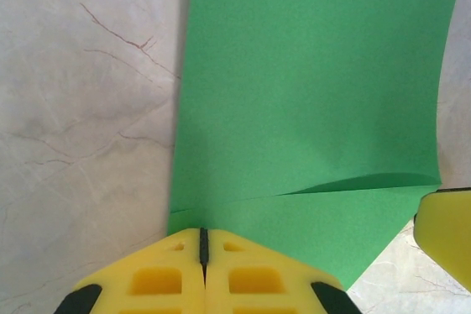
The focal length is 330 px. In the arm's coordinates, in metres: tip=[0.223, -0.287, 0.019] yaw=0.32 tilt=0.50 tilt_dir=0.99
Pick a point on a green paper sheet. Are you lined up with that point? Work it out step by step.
Green paper sheet: pixel (319, 19)
Spot straight below the gripper: (201, 244)
Gap right in the image ≈ 0.038 m
Gap up in the image ≈ 0.063 m
Image right, in the arm's axes = (cos(yaw), sin(yaw)) = (cos(0.32), sin(0.32)) = (0.949, 0.315)
Image up, in the arm's axes = (-sin(yaw), cos(yaw)) = (-0.315, 0.949)
Move = gap right × image right + gap up × image up = 0.038 × (0.949, 0.315) + 0.063 × (-0.315, 0.949) = (0.016, 0.072) m
Target = tip + move = (0.223, -0.287) + (0.016, 0.072) = (0.239, -0.215) m
Distance to move = √(0.016² + 0.072²) = 0.074 m
Lined up (within 0.02 m)? 0.074 ≥ 0.02, so no
